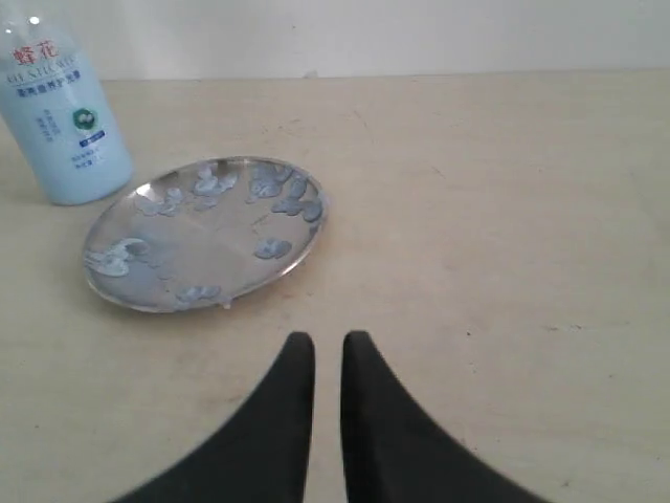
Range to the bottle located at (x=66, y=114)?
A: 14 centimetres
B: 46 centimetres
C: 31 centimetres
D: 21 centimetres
B
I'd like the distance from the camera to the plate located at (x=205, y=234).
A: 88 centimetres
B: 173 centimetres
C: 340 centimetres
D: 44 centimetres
D
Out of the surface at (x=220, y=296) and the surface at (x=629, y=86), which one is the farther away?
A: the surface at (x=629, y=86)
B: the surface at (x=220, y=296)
A
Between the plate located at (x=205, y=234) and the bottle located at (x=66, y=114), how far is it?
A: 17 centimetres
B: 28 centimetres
A
